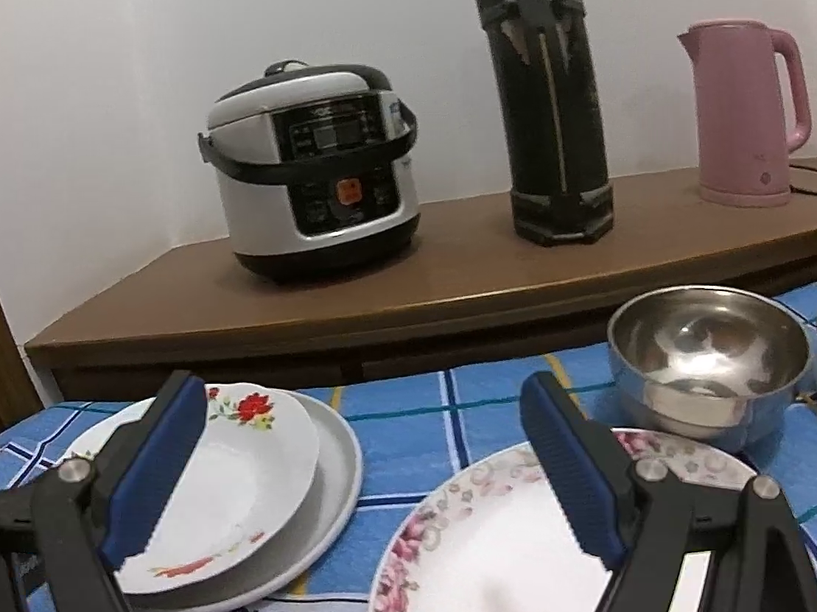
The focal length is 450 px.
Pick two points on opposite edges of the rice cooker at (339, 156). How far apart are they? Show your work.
True size ≈ 20.3 cm
Edges: (221, 196), (416, 132)
Size in pixels = √((416 - 221)² + (196 - 132)²) = 205 px
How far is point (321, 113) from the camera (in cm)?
38.9
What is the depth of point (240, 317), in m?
0.389
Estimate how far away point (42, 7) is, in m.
0.442
